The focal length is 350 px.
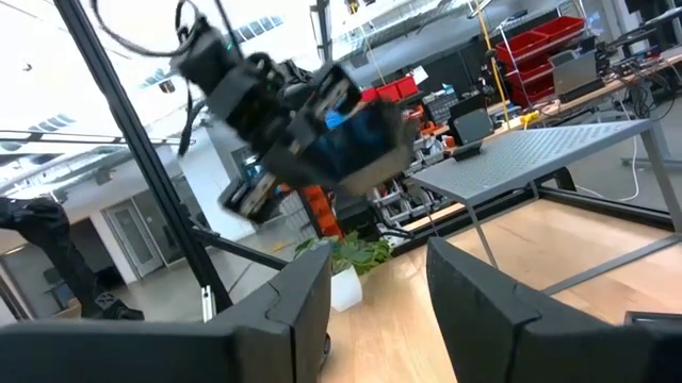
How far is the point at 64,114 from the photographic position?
3681mm

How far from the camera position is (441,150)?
7.426ft

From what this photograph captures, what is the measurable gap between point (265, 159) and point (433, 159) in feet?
6.677

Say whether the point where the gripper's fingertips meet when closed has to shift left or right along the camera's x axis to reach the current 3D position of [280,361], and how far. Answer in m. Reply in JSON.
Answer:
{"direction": "left", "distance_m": 0.020}

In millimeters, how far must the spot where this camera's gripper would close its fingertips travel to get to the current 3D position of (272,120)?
252

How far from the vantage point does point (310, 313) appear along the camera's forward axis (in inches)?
2.83

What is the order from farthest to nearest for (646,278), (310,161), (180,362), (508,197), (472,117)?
(472,117)
(508,197)
(646,278)
(310,161)
(180,362)

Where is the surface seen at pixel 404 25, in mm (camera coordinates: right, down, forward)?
(787, -2179, 4415)

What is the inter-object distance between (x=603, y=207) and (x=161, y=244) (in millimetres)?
4850

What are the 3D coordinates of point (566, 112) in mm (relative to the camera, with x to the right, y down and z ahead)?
(1447, -532, 2216)

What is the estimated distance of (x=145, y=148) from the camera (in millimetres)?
681

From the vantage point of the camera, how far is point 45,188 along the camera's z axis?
4230 millimetres

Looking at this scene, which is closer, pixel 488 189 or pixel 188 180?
pixel 488 189

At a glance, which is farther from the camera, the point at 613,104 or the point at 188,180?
the point at 188,180

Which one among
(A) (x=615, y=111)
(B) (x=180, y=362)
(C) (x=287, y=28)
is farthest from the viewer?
(C) (x=287, y=28)

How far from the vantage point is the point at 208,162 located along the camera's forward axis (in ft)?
14.713

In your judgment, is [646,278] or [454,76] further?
[454,76]

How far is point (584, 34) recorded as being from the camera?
3.659 metres

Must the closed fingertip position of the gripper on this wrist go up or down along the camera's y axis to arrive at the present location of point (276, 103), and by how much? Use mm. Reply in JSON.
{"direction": "up", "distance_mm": 105}

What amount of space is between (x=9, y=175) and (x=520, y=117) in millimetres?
5507

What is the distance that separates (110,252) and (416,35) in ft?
15.852

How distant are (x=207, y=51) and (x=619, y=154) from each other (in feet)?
12.270

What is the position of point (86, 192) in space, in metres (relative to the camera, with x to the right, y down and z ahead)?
(-3.248, -0.026, 4.324)

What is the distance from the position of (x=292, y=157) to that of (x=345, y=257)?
1.068ft

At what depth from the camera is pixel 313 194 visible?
2.845m

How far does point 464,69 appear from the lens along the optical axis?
429.8 centimetres

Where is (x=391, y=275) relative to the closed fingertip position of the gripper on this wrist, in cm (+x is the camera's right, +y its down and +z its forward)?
(8.4, 14.0, 56.4)
